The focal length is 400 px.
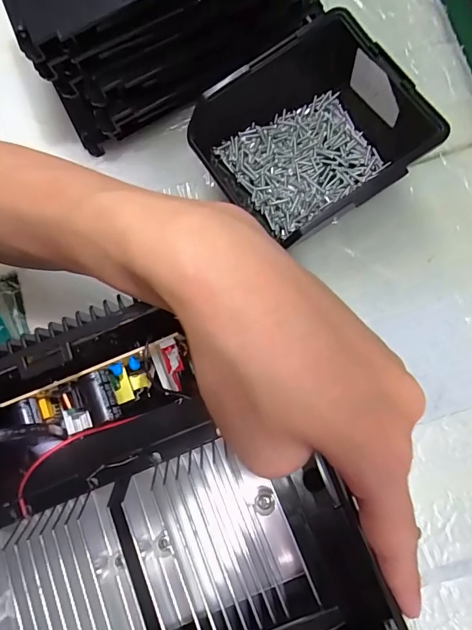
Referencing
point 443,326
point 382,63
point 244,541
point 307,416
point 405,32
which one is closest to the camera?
point 307,416

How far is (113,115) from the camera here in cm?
30.3

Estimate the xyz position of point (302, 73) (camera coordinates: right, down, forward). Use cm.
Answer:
(4.8, -17.4, 29.1)

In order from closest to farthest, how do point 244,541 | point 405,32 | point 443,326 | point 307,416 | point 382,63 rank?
point 307,416 → point 244,541 → point 382,63 → point 443,326 → point 405,32

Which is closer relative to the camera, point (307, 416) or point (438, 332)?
point (307, 416)

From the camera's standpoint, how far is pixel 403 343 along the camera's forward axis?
28.7 centimetres

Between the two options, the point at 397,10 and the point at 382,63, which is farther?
the point at 397,10

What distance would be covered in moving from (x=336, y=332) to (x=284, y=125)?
237 millimetres

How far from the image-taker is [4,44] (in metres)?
0.375

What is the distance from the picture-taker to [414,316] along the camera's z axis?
0.289m

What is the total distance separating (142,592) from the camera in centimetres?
17.6

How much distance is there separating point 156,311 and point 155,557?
11.8 centimetres

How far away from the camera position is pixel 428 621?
0.832 ft

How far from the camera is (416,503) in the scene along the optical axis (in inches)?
10.53

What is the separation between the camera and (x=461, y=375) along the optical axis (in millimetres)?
279

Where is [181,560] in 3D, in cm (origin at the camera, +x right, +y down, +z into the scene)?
(-2.6, 11.6, 19.0)

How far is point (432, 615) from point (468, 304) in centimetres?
20.7

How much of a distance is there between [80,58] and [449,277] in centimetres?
29.8

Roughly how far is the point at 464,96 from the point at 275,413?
0.325 m

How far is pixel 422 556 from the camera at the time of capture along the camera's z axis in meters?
0.264

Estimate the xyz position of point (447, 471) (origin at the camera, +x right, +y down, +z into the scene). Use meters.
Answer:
(0.144, 0.106, 0.269)

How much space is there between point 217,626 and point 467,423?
7.98 inches

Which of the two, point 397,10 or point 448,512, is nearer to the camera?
point 448,512
